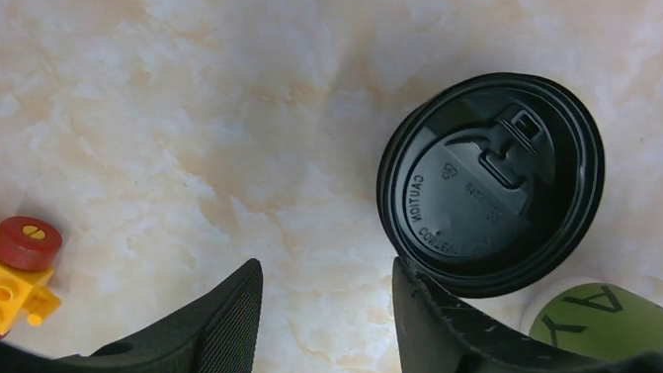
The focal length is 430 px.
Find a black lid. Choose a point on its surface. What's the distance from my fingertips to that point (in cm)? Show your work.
Where the fingertips would meet: pixel (327, 268), depth ≈ 14.9 cm
Black lid: pixel (493, 170), depth ≈ 17.7 cm
Ahead = object depth − fingertip depth = 17.7 − 14.9 = 2.8 cm
Right of the fingertips ≈ 6.9 cm
Down from the fingertips ≈ -3.7 cm
Total distance = √(ahead² + right² + down²) = √(2.8² + 6.9² + (-3.7)²) = 8.3 cm
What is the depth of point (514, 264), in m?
0.190
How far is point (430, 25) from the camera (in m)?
0.198
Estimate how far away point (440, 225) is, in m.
0.184
